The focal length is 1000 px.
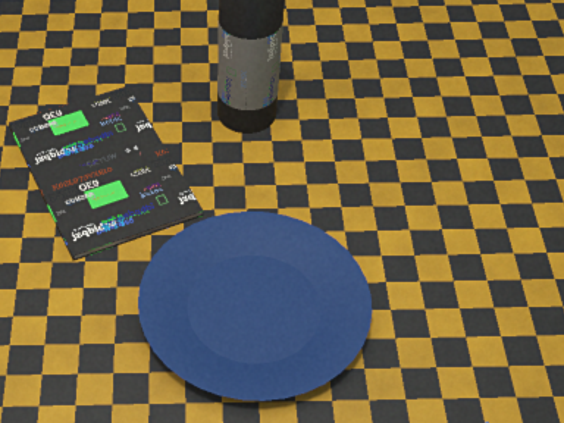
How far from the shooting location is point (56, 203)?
1168 mm

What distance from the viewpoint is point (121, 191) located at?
3.891 ft

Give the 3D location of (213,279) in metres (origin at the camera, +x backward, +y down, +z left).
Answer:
(-1.114, 0.076, 0.076)

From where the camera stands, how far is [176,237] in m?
1.13

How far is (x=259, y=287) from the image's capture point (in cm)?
111.1

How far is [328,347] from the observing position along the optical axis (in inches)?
41.55

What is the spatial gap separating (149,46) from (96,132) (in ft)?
0.62

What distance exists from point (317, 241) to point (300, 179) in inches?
4.41

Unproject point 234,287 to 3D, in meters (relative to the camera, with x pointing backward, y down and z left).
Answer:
(-1.109, 0.084, 0.053)

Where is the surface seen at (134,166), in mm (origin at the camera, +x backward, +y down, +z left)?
(-1214, -55, 180)

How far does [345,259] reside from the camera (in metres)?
1.13

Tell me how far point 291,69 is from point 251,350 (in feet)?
1.50

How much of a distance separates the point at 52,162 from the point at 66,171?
24 mm

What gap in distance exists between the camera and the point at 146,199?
1.18 m

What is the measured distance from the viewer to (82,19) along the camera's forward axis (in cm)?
140.8

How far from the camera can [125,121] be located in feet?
4.15
